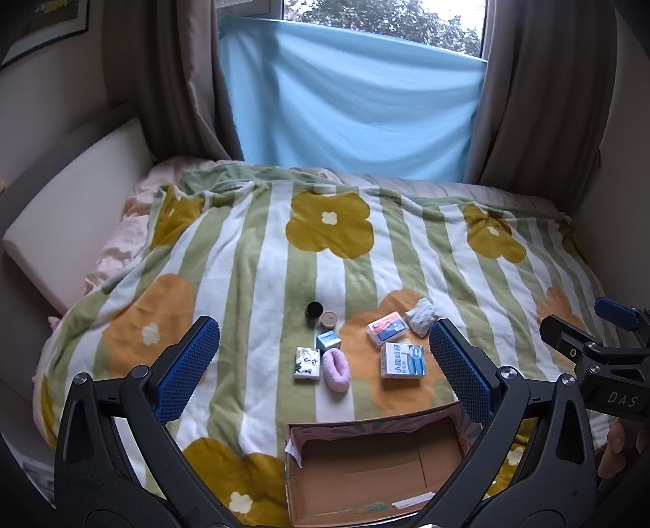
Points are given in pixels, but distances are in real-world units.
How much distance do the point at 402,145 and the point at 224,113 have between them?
76.9cm

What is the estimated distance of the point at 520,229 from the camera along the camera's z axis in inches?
30.95

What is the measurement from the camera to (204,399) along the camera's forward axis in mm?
397

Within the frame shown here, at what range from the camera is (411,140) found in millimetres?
988

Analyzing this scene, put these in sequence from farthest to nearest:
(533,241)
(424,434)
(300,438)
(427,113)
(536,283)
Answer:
(427,113), (533,241), (536,283), (424,434), (300,438)

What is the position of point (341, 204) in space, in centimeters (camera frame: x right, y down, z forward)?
(4.8, -15.0, 79.5)

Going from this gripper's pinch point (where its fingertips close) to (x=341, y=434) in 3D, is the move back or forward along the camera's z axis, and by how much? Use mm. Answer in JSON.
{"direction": "forward", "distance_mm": 202}

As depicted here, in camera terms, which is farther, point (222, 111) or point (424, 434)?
point (222, 111)

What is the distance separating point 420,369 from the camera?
1.383 ft

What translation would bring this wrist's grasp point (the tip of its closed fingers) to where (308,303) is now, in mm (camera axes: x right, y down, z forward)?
(-40, 85, 433)

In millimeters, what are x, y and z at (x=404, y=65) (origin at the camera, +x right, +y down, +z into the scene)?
(299, -705, 724)

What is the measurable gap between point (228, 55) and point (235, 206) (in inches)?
23.94

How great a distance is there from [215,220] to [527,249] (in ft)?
3.443

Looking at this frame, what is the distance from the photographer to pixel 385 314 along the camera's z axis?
55.6cm

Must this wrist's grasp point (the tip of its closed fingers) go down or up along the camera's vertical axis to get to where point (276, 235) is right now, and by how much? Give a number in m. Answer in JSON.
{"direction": "up", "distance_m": 0.079}

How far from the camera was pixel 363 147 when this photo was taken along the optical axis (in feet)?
3.378

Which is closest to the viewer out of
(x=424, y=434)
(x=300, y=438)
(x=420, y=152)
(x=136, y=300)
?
(x=300, y=438)

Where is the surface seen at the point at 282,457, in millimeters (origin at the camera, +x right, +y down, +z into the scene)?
(-80, 375, 334)

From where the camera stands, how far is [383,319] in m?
0.529

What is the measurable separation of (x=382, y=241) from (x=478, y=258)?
0.316 meters

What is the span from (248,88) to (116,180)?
1.970 ft

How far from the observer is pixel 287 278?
59.9cm

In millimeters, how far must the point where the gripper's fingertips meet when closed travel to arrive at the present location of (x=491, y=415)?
95

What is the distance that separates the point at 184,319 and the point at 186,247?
0.207 metres

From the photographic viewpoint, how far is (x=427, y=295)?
59.3 cm

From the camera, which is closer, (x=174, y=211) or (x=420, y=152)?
(x=174, y=211)

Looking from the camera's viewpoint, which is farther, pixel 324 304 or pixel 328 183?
pixel 328 183
